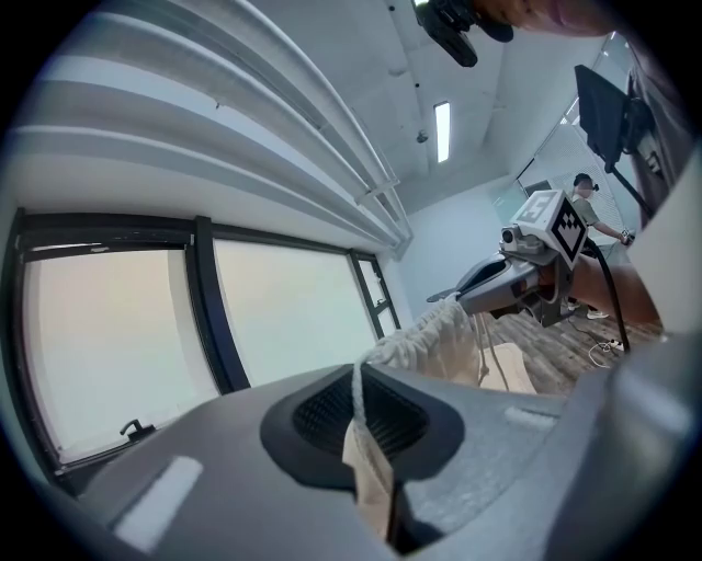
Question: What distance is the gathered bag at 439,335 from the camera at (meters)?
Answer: 0.15 m.

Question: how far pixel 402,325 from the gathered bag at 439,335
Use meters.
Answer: 2.75 m.

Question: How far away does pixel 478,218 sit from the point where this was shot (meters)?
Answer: 2.68 m.

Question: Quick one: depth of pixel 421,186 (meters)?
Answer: 3.11 m.

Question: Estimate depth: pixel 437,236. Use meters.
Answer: 3.03 m.

